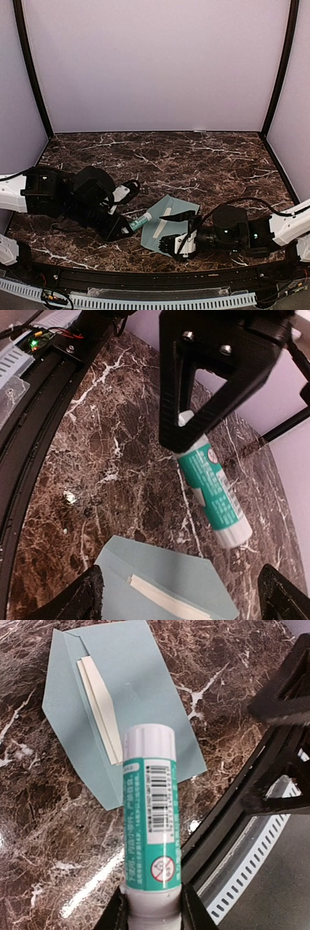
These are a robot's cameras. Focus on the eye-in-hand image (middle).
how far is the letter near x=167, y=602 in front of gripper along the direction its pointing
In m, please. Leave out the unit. 0.067
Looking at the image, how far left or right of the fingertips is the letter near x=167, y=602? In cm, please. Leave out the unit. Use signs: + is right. -1.5
